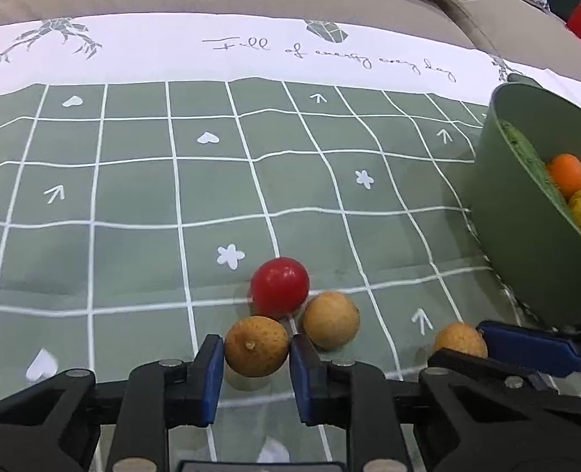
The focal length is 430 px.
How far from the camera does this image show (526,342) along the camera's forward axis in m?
0.163

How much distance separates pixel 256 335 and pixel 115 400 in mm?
64

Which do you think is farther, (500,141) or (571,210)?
(571,210)

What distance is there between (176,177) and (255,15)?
0.949 ft

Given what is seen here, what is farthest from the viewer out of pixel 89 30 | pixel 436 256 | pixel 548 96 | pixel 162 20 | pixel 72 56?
pixel 162 20

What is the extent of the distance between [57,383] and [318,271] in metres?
0.154

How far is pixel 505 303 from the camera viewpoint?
23.6cm

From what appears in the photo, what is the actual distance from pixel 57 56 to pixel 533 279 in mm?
397

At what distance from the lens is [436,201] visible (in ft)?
0.911

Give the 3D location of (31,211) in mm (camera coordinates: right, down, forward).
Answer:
(-138, -14, 197)

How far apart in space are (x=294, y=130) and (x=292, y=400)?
186 millimetres

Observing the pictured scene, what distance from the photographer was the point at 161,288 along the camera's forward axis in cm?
19.5

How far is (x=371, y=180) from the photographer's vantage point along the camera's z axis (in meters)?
0.273

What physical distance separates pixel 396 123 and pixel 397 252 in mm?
132

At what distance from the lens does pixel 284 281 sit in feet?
0.609

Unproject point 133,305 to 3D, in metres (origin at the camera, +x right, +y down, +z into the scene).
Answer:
(-0.073, 0.032, 0.187)

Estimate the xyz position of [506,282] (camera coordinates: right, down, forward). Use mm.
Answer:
(131, 27, 232)

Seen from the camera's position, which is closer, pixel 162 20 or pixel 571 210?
pixel 571 210

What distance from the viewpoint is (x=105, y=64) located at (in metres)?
0.311

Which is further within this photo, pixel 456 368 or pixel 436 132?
pixel 436 132

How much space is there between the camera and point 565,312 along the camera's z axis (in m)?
0.201

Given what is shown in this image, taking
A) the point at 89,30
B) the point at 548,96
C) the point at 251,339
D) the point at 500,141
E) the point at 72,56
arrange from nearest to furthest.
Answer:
the point at 251,339 → the point at 500,141 → the point at 548,96 → the point at 72,56 → the point at 89,30

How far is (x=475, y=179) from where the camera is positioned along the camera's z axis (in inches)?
9.85
